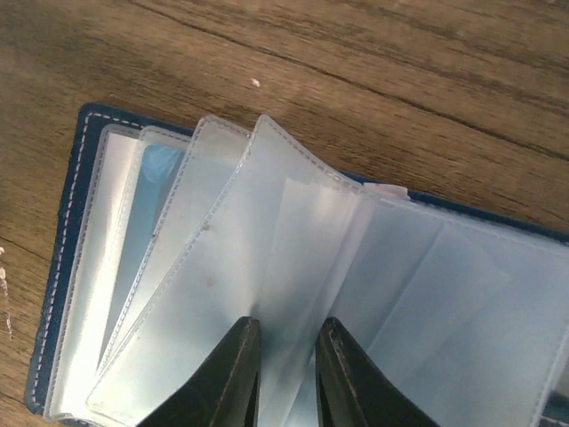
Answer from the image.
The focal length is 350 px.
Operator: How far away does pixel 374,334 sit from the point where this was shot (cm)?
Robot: 9.9 centimeters
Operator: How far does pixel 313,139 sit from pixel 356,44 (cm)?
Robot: 2.8 centimeters
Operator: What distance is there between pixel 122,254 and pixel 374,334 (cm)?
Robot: 8.0 centimeters
